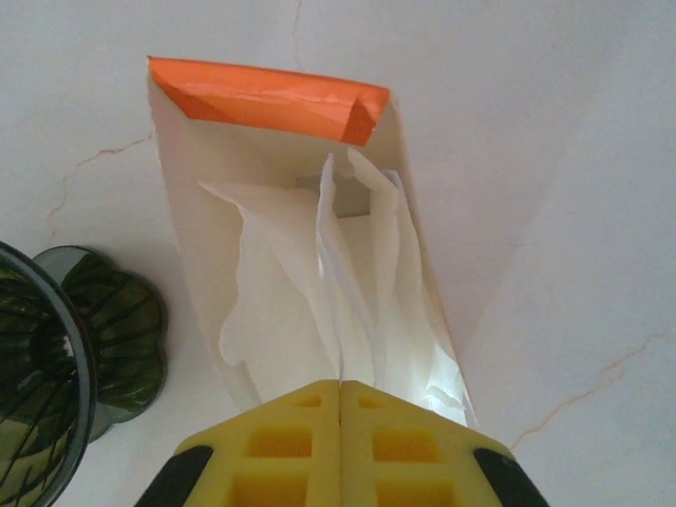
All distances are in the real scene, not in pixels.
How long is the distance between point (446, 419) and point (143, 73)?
0.724 ft

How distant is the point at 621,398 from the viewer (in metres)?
0.213

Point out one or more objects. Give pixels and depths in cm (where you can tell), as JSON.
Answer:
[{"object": "open filter bag", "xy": [201, 222], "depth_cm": 10.2}, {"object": "thin white coffee filter", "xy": [336, 264]}]

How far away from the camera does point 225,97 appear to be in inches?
3.47

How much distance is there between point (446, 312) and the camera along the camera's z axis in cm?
21.3

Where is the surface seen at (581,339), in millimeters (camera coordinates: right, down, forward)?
(127, 45, 213)

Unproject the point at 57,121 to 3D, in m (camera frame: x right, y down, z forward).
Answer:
(-0.144, -0.068, 0.212)

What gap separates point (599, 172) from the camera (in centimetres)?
21.5

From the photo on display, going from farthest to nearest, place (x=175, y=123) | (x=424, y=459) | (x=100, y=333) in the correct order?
(x=100, y=333) > (x=175, y=123) > (x=424, y=459)

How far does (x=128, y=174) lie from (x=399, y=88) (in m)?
0.147

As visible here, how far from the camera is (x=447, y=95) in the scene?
21.5 cm

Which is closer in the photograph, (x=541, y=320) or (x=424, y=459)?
(x=424, y=459)

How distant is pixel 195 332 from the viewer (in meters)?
0.211

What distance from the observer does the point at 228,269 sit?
0.360ft

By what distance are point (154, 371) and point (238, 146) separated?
0.449 ft

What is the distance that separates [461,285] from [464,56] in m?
0.119

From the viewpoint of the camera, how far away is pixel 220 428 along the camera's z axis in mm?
70

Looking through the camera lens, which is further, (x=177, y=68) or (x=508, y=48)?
(x=508, y=48)
